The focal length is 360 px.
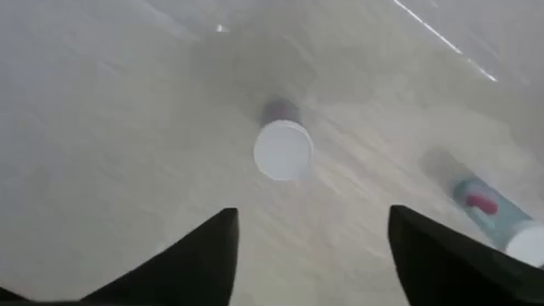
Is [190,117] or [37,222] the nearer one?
[190,117]

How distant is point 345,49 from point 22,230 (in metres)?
0.25

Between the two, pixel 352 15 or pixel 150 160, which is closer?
pixel 352 15

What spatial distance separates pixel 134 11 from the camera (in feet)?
0.66

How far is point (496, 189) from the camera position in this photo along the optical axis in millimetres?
223

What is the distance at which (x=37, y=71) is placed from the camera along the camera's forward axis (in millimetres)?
215

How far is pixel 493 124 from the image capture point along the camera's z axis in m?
0.21

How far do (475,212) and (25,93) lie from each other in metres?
0.28

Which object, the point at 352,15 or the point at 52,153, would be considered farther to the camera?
the point at 52,153

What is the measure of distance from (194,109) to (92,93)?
0.06 meters

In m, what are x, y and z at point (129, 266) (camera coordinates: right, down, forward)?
(-0.105, 0.083, 0.262)

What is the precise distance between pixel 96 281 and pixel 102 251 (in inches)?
1.13

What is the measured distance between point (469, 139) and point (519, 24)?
0.222 feet

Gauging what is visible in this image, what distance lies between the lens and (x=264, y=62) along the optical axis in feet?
0.68

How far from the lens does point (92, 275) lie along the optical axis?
268mm

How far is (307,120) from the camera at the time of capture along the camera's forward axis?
0.22 meters

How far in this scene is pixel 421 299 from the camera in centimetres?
8.5

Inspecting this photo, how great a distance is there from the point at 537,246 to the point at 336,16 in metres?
0.16

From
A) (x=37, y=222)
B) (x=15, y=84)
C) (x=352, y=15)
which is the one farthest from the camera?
(x=37, y=222)

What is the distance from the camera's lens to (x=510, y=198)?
0.737 ft

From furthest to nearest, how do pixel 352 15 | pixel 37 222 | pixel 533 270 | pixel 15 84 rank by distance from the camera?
pixel 37 222 > pixel 15 84 > pixel 352 15 > pixel 533 270

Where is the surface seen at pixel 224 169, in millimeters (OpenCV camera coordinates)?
(-30, 11, 230)

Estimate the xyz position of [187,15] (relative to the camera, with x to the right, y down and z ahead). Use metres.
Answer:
(-0.046, -0.075, 0.200)
